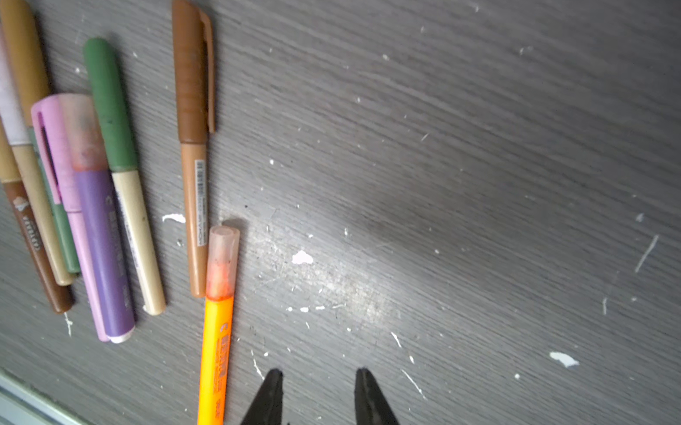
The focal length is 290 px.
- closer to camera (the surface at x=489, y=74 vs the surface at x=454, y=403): surface at x=489, y=74
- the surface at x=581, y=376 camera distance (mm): 145
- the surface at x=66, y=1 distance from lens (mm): 145
